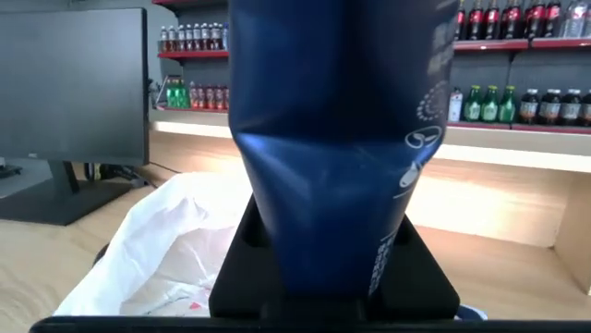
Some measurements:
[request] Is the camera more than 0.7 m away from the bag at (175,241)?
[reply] no
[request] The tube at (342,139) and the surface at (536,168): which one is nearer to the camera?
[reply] the tube at (342,139)
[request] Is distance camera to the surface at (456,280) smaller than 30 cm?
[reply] no
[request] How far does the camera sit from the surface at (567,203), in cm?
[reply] approx. 43.4 cm
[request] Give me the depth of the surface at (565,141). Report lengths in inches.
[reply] approx. 14.7 in
